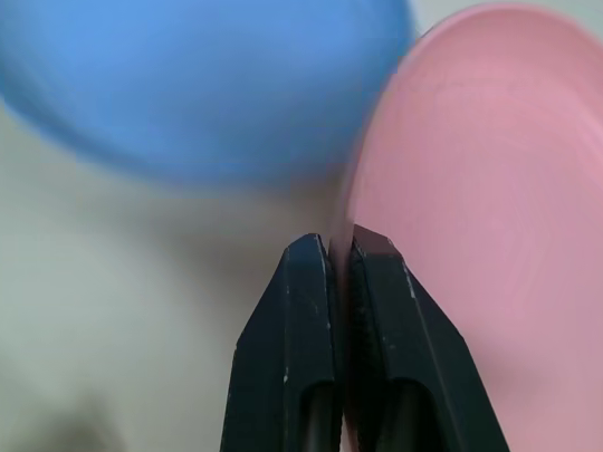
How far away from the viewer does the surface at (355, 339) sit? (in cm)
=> 7.2 centimetres.
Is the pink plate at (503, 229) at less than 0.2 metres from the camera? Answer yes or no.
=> Yes.
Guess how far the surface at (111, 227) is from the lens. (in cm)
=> 17.4 centimetres.
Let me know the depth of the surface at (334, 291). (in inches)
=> 2.9 inches.
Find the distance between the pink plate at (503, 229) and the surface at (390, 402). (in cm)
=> 10.4 centimetres.
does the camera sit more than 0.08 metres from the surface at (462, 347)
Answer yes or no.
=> No.
